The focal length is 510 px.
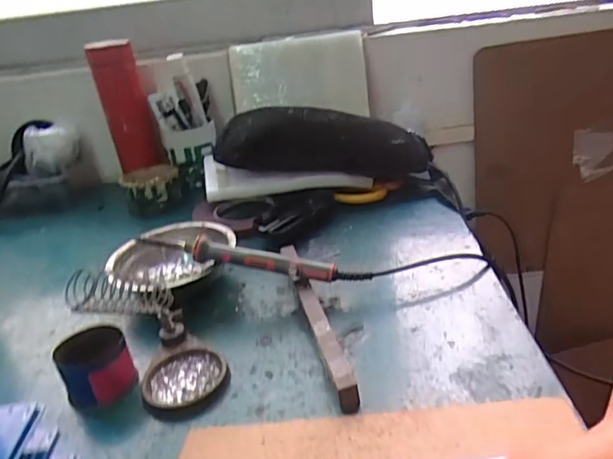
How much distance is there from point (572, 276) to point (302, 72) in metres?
0.584

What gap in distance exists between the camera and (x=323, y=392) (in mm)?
387

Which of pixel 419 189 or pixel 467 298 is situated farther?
pixel 419 189

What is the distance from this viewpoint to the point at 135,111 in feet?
2.371

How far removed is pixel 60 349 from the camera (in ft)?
1.348

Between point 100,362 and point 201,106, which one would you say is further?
point 201,106

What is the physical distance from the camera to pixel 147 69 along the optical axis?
28.50 inches

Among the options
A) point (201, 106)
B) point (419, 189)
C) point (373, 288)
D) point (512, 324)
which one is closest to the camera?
point (512, 324)

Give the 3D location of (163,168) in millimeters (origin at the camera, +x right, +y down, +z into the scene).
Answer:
(-202, -86, 731)

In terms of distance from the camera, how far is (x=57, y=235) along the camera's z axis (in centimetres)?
71.0

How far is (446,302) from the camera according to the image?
455mm

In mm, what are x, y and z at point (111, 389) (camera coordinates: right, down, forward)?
(-154, 126, 418)

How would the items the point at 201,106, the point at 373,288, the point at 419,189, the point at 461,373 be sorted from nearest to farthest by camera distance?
the point at 461,373 → the point at 373,288 → the point at 419,189 → the point at 201,106

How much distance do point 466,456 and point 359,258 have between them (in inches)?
10.33

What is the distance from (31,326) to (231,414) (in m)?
0.265

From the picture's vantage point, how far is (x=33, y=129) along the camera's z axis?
0.752 metres

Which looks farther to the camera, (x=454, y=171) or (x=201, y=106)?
(x=454, y=171)

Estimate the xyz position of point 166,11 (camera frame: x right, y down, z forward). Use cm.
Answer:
(-19.4, -30.5, 71.3)

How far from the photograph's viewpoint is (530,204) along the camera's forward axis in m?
0.821

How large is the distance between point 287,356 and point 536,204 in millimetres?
575

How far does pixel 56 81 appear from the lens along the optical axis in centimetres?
75.0

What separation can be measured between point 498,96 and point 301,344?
502 millimetres

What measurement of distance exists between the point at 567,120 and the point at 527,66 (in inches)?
4.61
